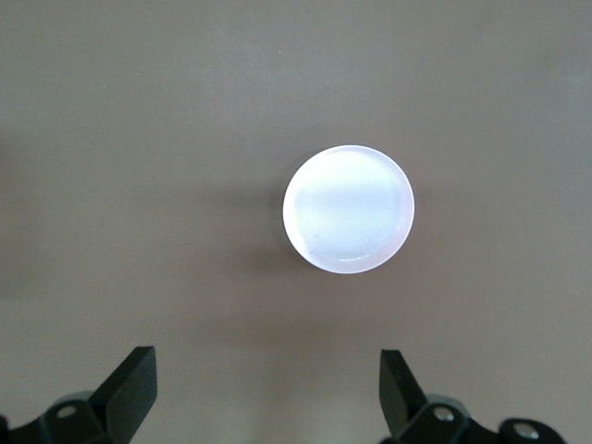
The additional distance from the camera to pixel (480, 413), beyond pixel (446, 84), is 12.2 centimeters.
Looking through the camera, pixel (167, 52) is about 50.4 centimeters away.
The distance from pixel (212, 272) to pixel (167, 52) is 31.4 centimeters.
